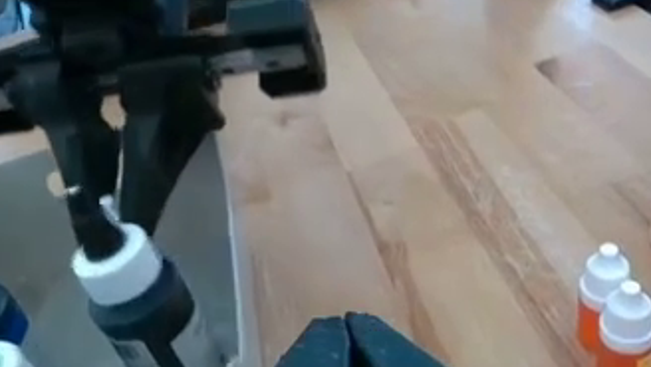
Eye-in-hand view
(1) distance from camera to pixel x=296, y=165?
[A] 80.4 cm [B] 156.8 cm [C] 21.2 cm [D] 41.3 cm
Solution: D
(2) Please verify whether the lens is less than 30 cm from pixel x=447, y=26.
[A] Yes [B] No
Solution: B
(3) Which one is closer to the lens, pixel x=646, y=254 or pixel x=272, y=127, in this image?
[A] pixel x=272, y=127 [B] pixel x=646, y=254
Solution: B
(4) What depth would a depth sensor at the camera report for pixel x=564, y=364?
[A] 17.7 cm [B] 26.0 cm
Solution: B
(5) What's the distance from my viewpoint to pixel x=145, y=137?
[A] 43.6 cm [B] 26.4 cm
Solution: B
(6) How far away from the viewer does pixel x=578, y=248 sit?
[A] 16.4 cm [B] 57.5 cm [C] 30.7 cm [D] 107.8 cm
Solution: C
